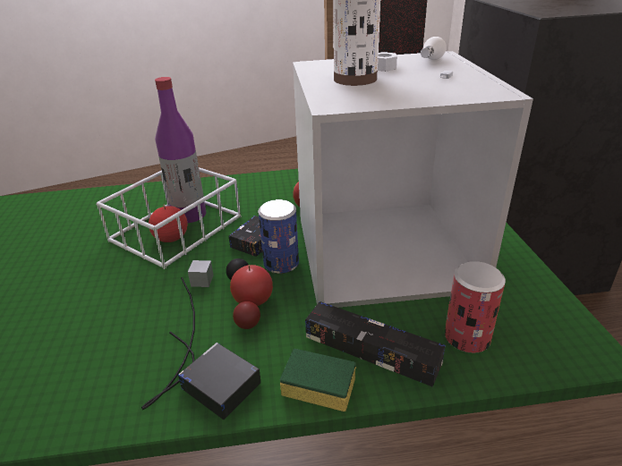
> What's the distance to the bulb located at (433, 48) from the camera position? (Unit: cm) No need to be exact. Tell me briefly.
The depth is 78 centimeters.
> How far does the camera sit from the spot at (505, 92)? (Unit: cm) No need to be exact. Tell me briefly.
Maybe 65 centimeters.
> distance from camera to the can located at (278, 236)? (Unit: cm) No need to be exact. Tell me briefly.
About 81 centimeters from the camera.
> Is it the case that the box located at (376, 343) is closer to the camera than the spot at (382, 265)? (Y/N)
Y
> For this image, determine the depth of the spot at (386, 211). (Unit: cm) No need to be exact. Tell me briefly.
Maybe 102 centimeters.
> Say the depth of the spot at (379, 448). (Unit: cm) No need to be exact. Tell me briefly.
It's roughly 154 centimeters from the lens.
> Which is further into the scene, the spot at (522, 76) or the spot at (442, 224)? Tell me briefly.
The spot at (522, 76) is further away.
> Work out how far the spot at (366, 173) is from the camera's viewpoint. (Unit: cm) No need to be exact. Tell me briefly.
98 centimeters.
